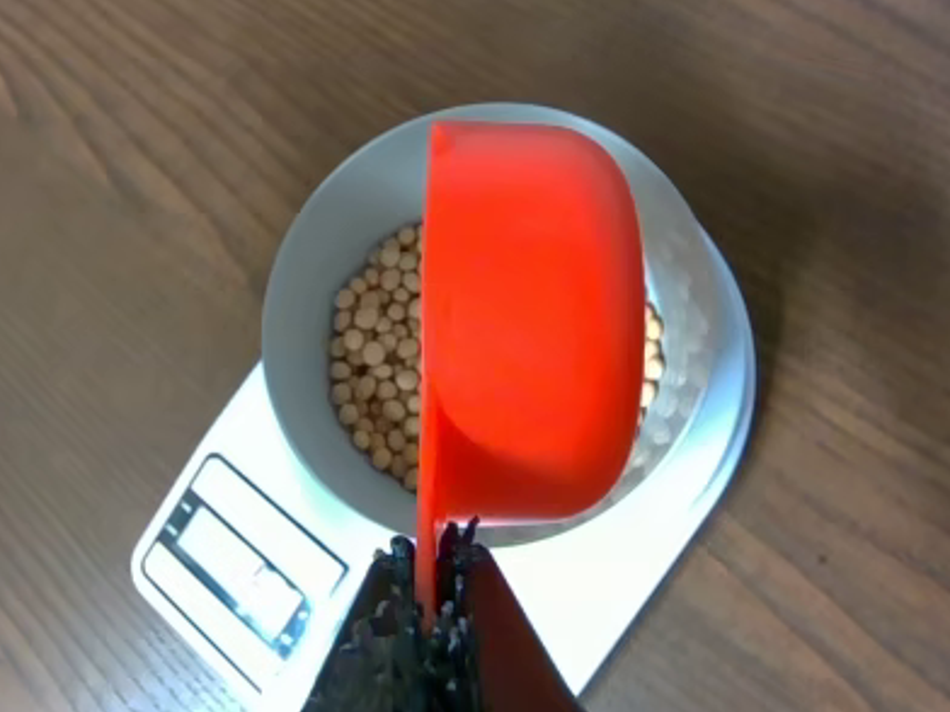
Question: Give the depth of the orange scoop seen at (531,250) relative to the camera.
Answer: The orange scoop seen at (531,250) sits about 9.3 centimetres away.

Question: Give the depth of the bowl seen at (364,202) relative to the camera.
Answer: The bowl seen at (364,202) sits about 23.6 centimetres away.

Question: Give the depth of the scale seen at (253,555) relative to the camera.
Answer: The scale seen at (253,555) sits about 27.5 centimetres away.

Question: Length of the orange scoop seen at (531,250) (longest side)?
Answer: 5.1 centimetres.

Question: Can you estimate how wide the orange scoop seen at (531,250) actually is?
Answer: About 2.6 centimetres, judging by the image.

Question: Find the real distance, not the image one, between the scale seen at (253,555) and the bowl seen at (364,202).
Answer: Around 13.0 centimetres, point to point.

